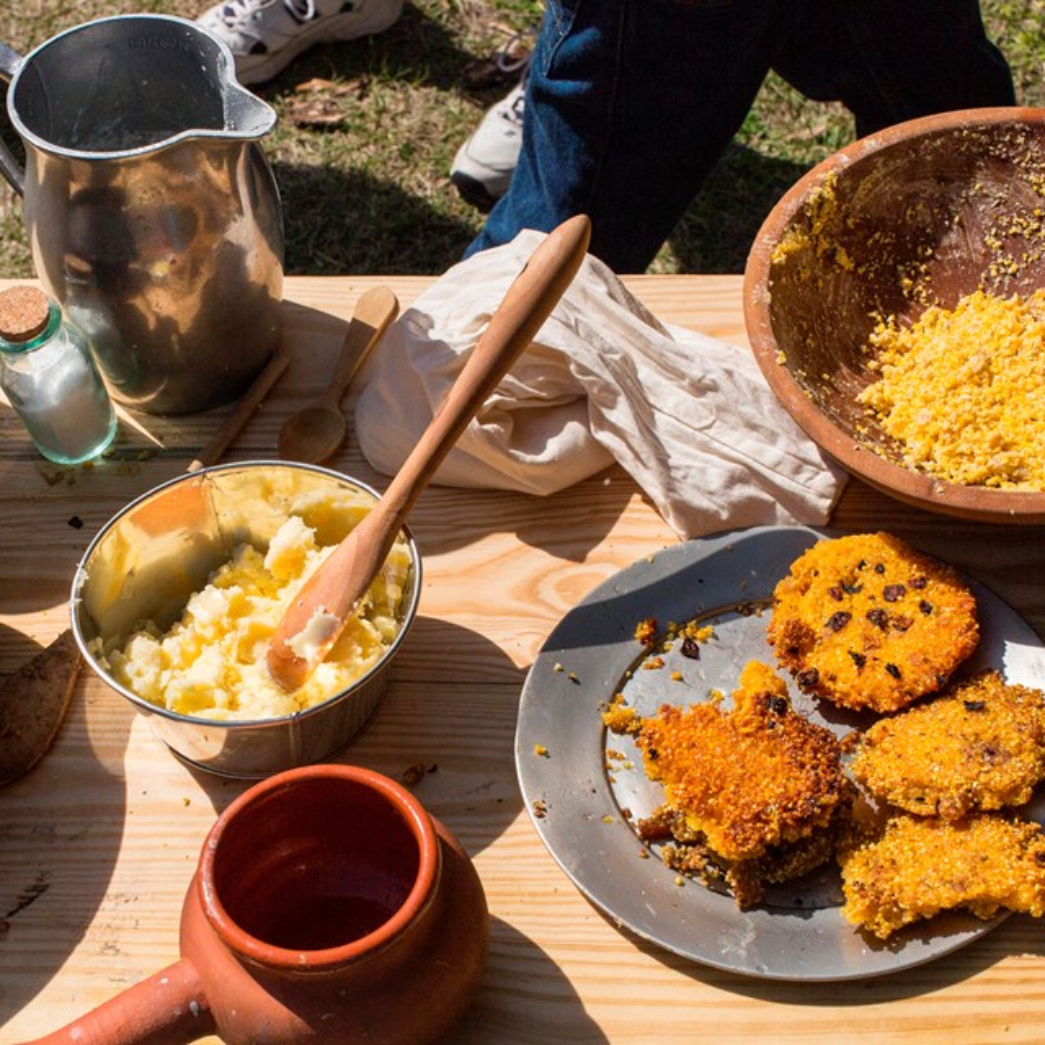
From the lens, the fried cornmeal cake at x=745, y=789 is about 96.7 cm away.
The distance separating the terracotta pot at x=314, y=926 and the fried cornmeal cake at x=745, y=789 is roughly 21.8 cm.
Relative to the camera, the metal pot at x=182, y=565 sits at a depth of 105.7 cm.
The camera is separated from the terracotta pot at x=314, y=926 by 92.4 cm.
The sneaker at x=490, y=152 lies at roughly 192.0 cm from the camera.
